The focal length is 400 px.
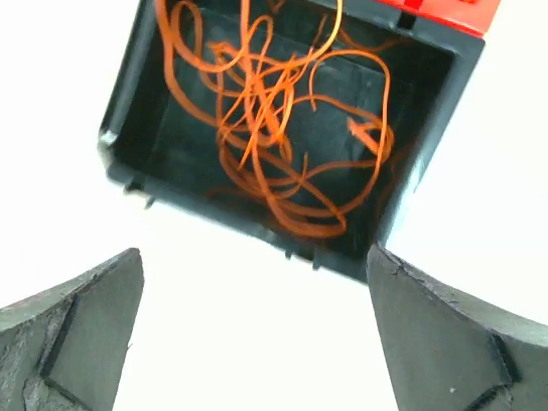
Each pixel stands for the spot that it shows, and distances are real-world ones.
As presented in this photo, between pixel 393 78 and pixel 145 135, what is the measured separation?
6.11 inches

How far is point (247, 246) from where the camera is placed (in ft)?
0.888

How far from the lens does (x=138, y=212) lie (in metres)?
0.276

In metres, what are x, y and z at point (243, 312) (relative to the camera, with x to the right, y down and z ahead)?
(-0.022, 0.075, 0.277)

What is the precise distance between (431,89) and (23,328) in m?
0.182

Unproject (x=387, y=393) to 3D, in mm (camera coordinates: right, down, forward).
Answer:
(78, 130, 273)

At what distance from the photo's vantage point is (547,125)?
23.9 centimetres

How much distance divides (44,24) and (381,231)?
10.36 inches

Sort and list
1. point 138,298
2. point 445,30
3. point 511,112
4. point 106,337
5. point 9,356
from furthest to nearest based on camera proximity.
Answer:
point 511,112, point 445,30, point 138,298, point 106,337, point 9,356

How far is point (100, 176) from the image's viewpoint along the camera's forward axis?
0.277m

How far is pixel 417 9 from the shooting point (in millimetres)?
167

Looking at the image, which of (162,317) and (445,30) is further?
(162,317)

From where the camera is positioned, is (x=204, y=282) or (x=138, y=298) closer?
(x=138, y=298)

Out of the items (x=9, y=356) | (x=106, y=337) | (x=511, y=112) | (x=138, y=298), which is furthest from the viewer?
(x=511, y=112)

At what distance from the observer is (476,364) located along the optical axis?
0.076 meters

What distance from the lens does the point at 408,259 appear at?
0.259 m

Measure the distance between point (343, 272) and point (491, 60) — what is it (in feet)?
0.533

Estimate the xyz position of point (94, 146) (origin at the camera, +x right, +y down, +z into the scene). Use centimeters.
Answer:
(-12.7, -4.2, 27.4)

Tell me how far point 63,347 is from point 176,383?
0.753 feet

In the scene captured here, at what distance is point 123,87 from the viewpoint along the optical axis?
0.214 m

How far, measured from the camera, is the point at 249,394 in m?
0.285

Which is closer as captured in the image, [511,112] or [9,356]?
[9,356]

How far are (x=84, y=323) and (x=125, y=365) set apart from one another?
227 mm
